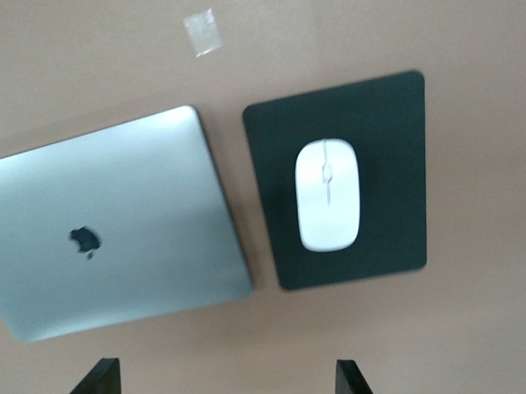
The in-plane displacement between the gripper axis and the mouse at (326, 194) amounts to 8.1 cm to the right and 8.0 cm up.
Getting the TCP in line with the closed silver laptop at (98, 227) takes 14.6 cm to the left and 4.7 cm up.
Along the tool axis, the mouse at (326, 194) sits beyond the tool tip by 19.3 cm.
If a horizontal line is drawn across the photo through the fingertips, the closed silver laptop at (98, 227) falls above it.
